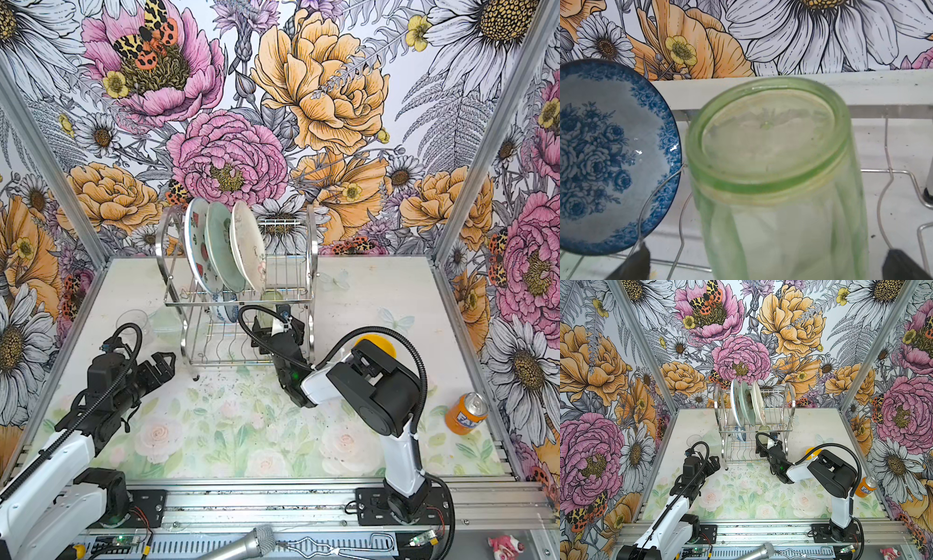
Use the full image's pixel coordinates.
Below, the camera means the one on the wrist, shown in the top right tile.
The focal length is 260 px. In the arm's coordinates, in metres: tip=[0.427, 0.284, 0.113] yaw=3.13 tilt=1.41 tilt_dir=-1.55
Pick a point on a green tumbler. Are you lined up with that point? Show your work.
Green tumbler: at (776, 193)
Where the gripper would land if lowered vertically: (764, 265)
Error right in the image: about 0.009 m
Error up in the image: about 0.003 m
Image right, in the arm's axes = (cos(yaw), sin(yaw)) = (cos(3.13), sin(3.13)) = (-1.000, 0.012)
Image up, in the arm's axes = (-sin(yaw), cos(yaw)) = (-0.012, -1.000)
Move = error right * image right + error up * image up = 0.009 * (-1.000, 0.012) + 0.003 * (-0.012, -1.000) = (-0.009, -0.003) m
New position = tip + move = (0.427, 0.284) + (-0.009, -0.003) = (0.418, 0.281) m
Length of the move = sqrt((-0.009)^2 + (-0.003)^2) = 0.009 m
Lined up (within 0.02 m)? 0.009 < 0.02, so yes
